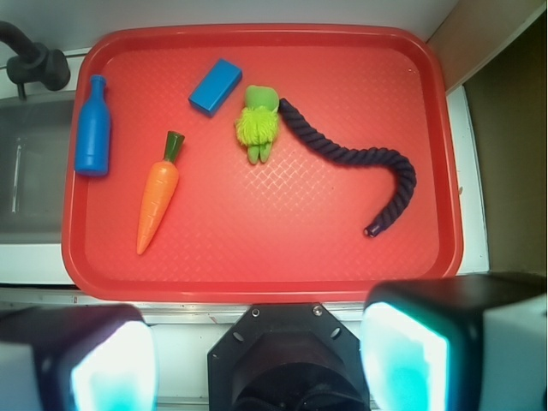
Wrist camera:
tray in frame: True
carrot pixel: [157, 195]
